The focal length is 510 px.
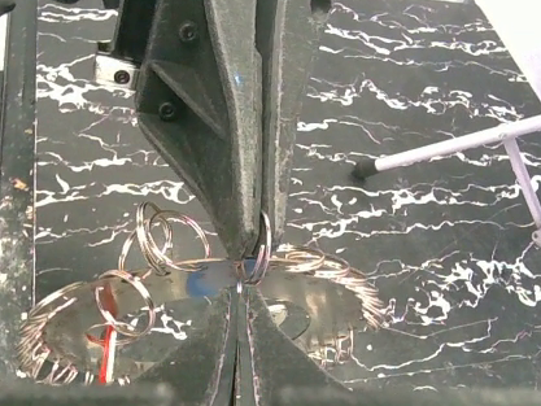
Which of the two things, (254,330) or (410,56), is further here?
(410,56)

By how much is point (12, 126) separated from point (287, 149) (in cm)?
44.8

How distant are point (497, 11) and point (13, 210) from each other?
2.658ft

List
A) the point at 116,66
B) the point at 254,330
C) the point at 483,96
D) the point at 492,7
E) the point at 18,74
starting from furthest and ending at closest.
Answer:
the point at 492,7
the point at 483,96
the point at 18,74
the point at 116,66
the point at 254,330

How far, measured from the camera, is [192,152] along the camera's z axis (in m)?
0.17

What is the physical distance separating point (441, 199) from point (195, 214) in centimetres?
29.6

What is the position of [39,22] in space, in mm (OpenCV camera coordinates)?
(-268, -209, 586)

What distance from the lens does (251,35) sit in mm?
152

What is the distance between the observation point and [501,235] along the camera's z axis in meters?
0.60

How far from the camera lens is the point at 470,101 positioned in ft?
2.41

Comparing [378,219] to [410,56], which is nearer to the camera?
[378,219]

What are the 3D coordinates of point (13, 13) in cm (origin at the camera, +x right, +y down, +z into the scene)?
(-30.0, -22.1, 58.7)

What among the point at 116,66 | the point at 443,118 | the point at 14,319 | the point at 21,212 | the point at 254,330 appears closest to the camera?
the point at 254,330

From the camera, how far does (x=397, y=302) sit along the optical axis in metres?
0.50

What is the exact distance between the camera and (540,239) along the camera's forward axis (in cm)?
55.3

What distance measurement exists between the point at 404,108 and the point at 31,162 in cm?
46.0

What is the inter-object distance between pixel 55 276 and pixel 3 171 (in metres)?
0.13

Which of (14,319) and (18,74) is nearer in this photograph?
(14,319)

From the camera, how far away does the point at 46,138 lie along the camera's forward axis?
49.7cm

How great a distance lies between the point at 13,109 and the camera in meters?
0.52

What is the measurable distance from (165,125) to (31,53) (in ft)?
1.51

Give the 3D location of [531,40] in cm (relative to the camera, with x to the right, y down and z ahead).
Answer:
(40.1, -24.9, 81.4)

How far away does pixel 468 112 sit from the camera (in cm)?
71.9
